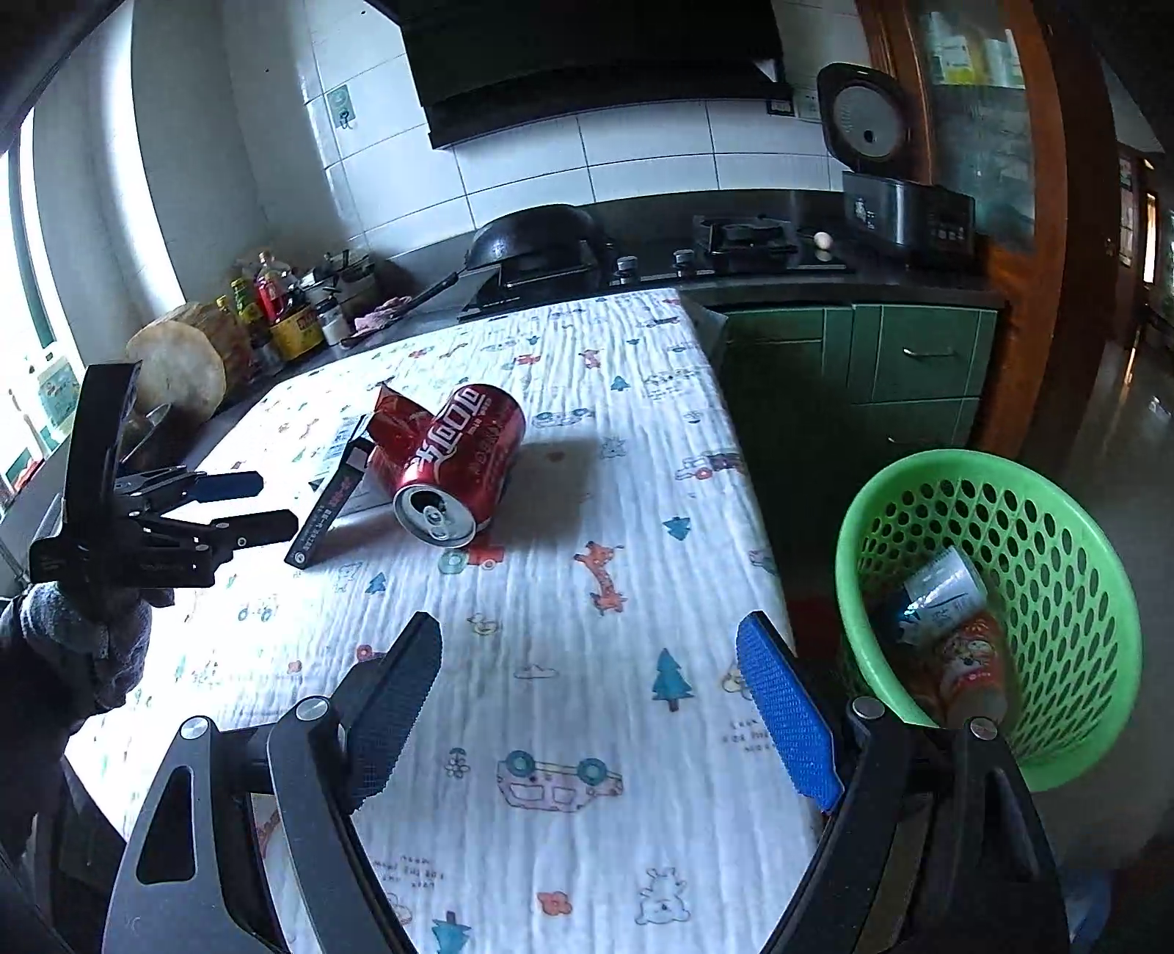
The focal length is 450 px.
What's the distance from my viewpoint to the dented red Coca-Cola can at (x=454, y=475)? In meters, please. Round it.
0.25 meters

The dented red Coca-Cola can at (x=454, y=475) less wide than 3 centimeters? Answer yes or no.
no

